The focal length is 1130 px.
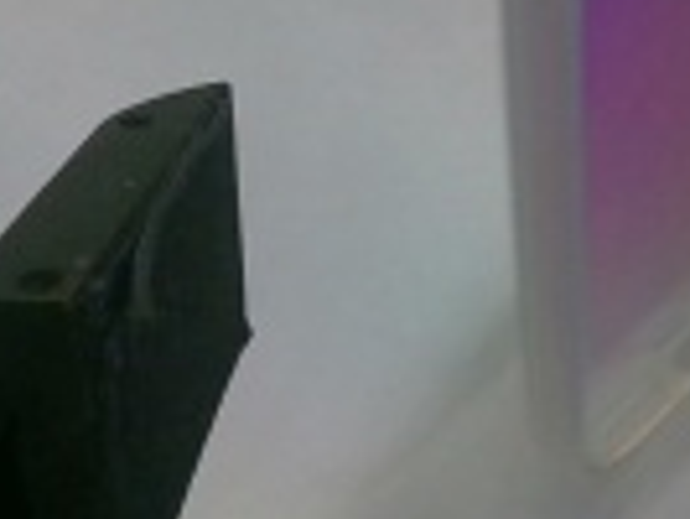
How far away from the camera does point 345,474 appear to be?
21.2 centimetres

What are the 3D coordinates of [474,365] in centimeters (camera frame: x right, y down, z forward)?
(2.7, 2.1, 22.7)

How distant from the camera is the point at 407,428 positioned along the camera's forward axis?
0.218 meters

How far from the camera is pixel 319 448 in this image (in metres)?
0.213

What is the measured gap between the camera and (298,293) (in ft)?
0.742

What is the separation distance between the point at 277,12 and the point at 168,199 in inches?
6.93

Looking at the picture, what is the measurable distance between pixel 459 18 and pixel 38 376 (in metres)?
0.207

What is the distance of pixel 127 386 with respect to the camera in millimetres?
79

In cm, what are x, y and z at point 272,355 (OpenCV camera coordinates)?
(-1.3, 1.8, 21.9)

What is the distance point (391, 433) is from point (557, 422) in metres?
0.033

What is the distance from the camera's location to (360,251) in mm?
233

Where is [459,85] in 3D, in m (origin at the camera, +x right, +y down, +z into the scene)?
(0.027, -0.040, 0.257)

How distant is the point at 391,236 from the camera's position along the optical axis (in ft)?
0.774

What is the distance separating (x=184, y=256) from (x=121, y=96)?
0.154 meters

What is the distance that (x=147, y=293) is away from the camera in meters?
0.083

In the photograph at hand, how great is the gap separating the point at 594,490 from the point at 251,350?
72 millimetres

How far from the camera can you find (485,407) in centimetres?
22.4
